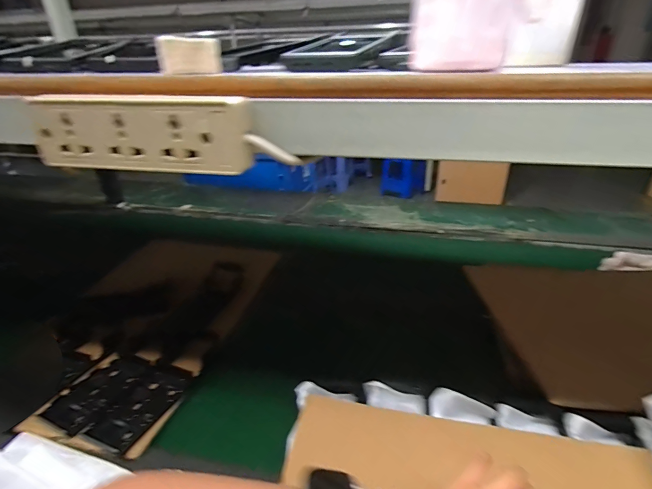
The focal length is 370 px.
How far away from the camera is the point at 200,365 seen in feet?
2.076

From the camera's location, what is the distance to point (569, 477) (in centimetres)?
39.5

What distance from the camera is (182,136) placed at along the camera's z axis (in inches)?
10.35

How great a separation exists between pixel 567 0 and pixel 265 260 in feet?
2.618

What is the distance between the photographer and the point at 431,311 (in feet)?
3.255

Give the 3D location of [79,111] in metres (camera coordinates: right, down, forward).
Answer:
(-0.188, -0.101, 0.281)

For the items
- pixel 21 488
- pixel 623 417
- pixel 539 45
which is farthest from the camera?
pixel 539 45

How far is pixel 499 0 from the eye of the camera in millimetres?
243

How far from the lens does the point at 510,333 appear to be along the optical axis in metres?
1.016

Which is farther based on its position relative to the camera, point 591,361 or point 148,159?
point 591,361

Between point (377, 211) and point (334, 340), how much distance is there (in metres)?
0.574

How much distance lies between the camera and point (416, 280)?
0.994 meters

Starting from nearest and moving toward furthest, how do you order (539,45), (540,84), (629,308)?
(540,84) → (539,45) → (629,308)

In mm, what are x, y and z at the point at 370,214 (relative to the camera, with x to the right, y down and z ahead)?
(157, -108, 1314)

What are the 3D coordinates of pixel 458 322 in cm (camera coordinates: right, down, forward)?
(35.0, 20.6, 97.7)

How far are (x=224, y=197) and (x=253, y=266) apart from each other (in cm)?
58.5

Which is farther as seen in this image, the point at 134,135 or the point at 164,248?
the point at 164,248

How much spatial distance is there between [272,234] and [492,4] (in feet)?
3.691

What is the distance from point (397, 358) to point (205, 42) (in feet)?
2.810

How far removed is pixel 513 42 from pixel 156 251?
2.900 feet

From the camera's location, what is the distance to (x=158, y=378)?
0.607m

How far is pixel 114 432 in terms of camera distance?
52.2cm

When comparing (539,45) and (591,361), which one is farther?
(591,361)
